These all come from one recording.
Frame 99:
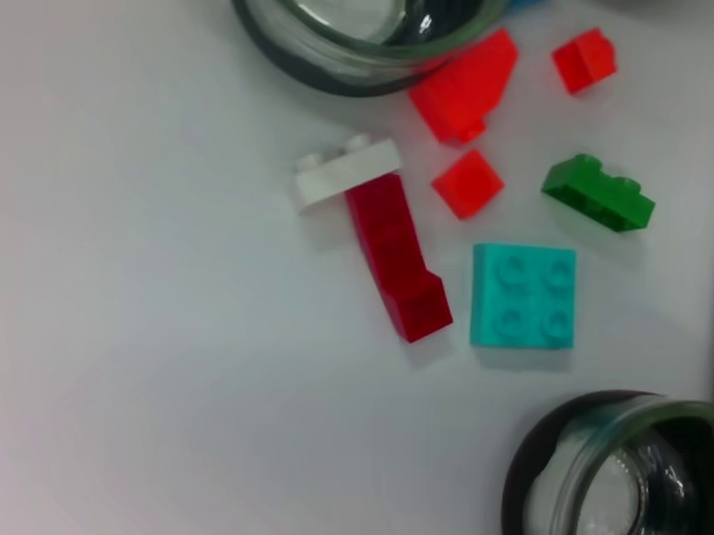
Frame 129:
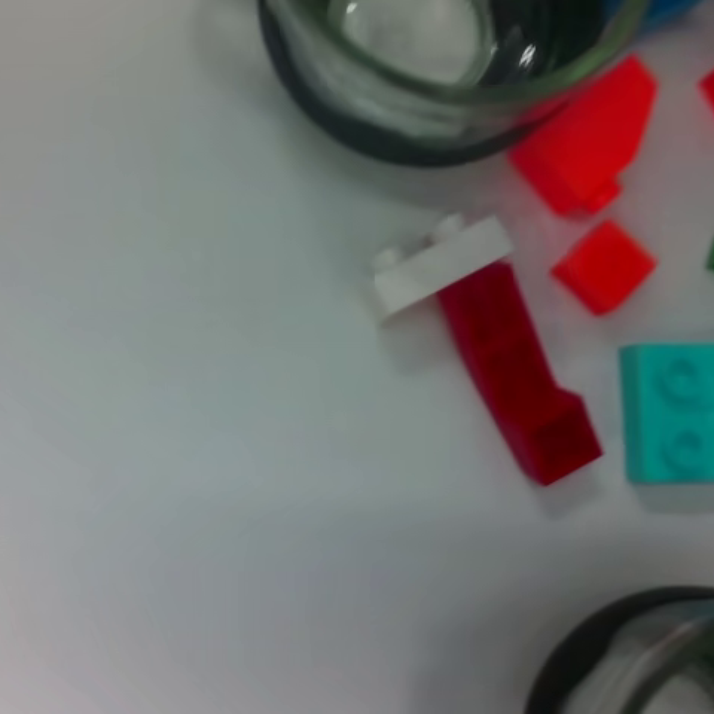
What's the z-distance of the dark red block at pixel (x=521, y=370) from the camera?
8.0 inches
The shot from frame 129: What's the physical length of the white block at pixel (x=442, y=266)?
1.3 inches
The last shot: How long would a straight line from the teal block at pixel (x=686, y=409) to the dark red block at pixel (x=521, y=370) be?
1.6 inches
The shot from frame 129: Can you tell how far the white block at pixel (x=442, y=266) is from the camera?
8.2 inches
